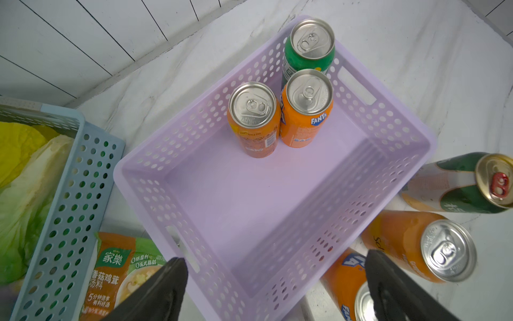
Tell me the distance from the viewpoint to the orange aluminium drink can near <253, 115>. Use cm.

20.0 cm

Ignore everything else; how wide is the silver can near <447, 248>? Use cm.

5.3 cm

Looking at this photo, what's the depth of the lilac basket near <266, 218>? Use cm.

28.5 cm

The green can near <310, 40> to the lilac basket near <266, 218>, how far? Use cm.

23.8 cm

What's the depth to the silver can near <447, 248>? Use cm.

17.5 cm

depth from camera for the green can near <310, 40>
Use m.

0.217 m

